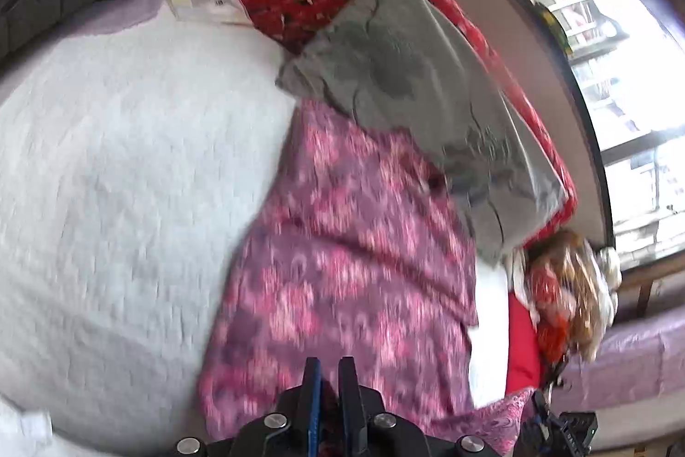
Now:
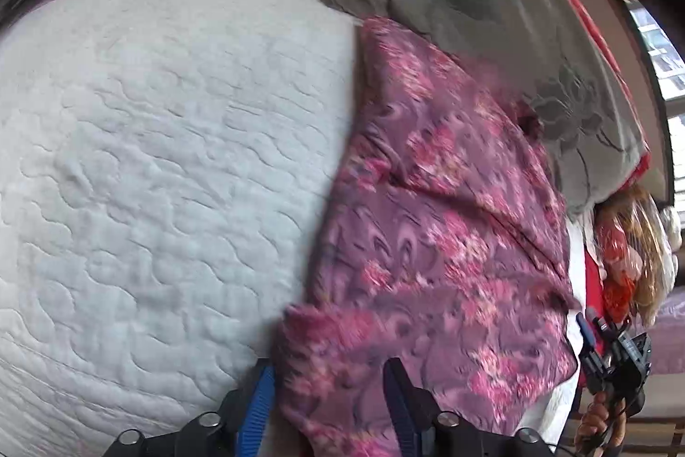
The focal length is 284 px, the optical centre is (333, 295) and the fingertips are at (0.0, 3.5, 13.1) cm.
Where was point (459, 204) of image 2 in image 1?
[345, 241]
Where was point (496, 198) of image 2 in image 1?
[378, 237]
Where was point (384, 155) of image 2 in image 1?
[287, 206]
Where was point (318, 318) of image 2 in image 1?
[229, 306]
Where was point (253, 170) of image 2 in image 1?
[207, 208]
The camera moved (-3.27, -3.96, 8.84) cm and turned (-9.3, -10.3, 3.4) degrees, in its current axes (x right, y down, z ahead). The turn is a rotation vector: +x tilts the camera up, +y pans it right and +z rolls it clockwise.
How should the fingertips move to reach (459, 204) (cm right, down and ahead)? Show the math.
Same point in image 1: (345, 241)
Lens distortion: too large to triangulate
Estimated depth ≈ 17.9 cm
Right of the camera ≈ 8.8 cm
Down from the camera ≈ -6.4 cm
Offset = (right, down, depth) - fingertips = (8.8, -6.4, 17.9) - (0.0, 3.5, 13.1) = (8.8, -9.9, 4.8) cm
Between the fingers? no
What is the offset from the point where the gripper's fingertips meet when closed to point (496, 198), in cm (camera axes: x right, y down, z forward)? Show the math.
Same point in image 1: (378, 237)
Lens distortion: too large to triangulate
Estimated depth ≈ 19.7 cm
Right of the camera ≈ 13.4 cm
Down from the camera ≈ -8.0 cm
Offset = (right, down, depth) - fingertips = (13.4, -8.0, 19.7) - (0.0, 3.5, 13.1) = (13.4, -11.5, 6.6) cm
Between the fingers? no
